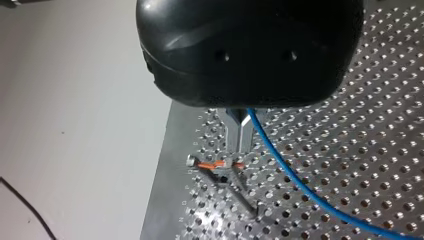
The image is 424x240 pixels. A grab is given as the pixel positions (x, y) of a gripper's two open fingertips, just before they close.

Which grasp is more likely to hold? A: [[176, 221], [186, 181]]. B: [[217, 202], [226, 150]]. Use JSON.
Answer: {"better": "B", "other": "finger_hits_object"}

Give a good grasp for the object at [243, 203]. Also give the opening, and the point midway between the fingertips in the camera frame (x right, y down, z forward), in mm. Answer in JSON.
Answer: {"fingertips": [[218, 193], [228, 156]], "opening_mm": 31, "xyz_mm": [7, 37, 234]}

